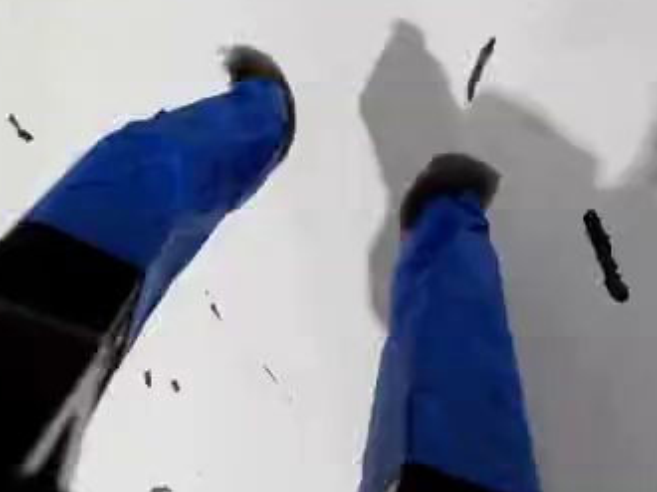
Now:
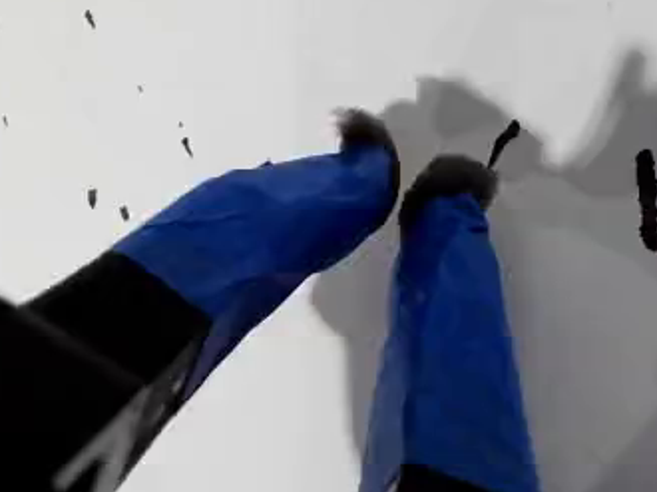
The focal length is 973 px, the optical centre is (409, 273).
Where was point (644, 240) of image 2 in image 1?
[609, 291]
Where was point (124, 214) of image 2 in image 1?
[175, 388]
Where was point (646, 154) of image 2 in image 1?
[592, 214]
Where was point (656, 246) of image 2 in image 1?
[621, 296]
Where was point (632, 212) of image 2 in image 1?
[591, 267]
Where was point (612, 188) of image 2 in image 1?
[570, 253]
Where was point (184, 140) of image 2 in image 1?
[213, 307]
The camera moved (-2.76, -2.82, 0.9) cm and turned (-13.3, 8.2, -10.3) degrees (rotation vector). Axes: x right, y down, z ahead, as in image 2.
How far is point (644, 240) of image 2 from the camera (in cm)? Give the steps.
In image 1: (609, 291)
Lens distortion: small
Without the rotation = (609, 291) rotated by (13.3, -8.2, 10.3) degrees = (484, 88)
Disparity in x = 484 - 644 = -160 px
Pixels from centre = 484 - 409 = 75 px
Depth = (focal length * move right - pixels from centre * move ahead) / disparity = (973 * (-2.76) - 75 * 0.9) / (-160) = (-2685.48 - 67.5) / (-160) = -2752.98 / (-160) = 17.2 cm
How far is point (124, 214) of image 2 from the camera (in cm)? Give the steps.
In image 1: (175, 388)
Lens distortion: small
Without the rotation = (175, 388) rotated by (13.3, -8.2, 10.3) degrees = (23, 103)
Disparity in y = 103 - 214 = -111 px
Pixels from centre = 103 - 273 = -170 px
Depth = (focal length * move down - pixels from centre * move ahead) / disparity = (973 * (-2.82) - (-170) * 0.9) / (-111) = (-2743.86 - (-153)) / (-111) = -2590.86 / (-111) = 23.3 cm
